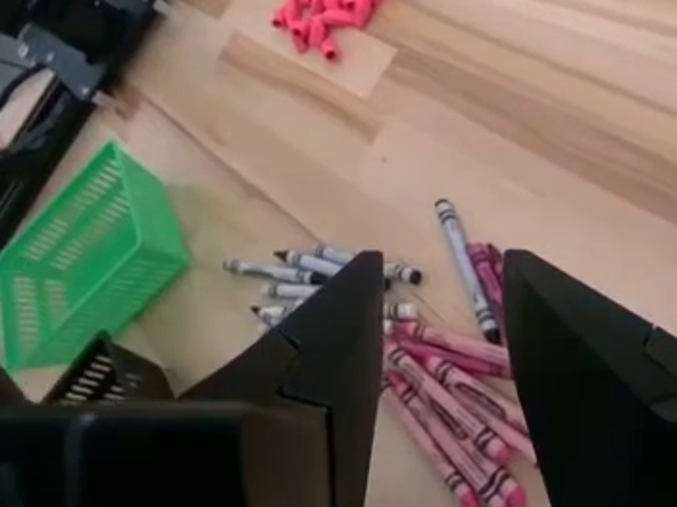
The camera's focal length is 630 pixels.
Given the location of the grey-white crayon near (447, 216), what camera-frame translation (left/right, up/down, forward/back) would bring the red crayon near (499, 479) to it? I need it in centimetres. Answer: left 1.7, up 11.5, forward 7.1
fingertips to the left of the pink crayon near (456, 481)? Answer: Yep.
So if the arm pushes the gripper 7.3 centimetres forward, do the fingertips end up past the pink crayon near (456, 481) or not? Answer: Nope.
